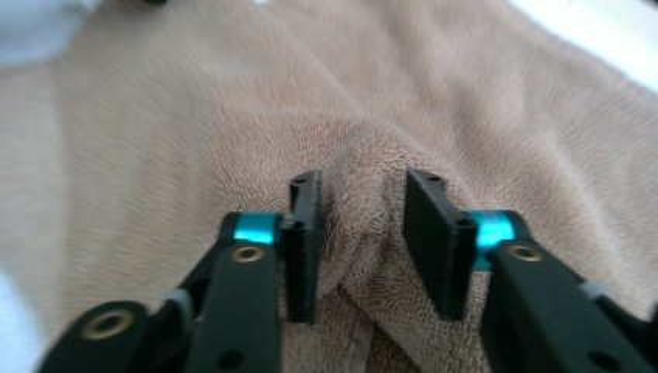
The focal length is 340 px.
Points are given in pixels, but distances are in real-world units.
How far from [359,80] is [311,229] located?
0.557 ft

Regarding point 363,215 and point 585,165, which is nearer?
point 363,215

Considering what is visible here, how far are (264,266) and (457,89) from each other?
0.647 ft

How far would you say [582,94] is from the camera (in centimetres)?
21.3

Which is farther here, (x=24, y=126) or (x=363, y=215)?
(x=24, y=126)

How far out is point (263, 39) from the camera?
211 mm

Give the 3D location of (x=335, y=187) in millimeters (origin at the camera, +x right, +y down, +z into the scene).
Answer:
(3, 0, 137)

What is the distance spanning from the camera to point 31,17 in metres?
0.282

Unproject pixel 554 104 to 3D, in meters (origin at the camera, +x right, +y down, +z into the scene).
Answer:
(0.142, -0.051, 0.210)

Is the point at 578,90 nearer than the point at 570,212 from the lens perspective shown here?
No

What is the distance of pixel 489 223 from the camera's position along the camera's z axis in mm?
79

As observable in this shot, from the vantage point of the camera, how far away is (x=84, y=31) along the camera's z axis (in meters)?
0.265

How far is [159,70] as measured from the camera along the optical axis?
0.229 metres

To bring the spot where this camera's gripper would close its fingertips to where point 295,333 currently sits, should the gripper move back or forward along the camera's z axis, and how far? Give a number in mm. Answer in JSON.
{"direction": "forward", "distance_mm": 21}

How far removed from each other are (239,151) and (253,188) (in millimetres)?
23

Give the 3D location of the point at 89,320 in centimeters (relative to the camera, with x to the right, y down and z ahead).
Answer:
(-3.9, 2.2, 5.5)

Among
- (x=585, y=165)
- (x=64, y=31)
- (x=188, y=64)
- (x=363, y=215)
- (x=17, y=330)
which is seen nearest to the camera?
(x=363, y=215)

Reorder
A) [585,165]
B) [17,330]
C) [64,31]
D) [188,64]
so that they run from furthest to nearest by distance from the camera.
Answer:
[64,31] → [188,64] → [585,165] → [17,330]

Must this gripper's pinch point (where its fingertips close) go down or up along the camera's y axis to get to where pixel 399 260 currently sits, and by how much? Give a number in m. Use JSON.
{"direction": "down", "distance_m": 0.022}

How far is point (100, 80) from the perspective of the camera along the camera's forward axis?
239 mm

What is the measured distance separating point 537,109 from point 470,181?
7.3 centimetres

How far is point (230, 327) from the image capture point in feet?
0.170

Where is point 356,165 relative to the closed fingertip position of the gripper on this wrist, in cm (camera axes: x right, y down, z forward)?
(0.3, -1.5, 2.9)

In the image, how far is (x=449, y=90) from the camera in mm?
219

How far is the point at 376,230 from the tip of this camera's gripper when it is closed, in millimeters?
24

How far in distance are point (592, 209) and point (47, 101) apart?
1.131ft
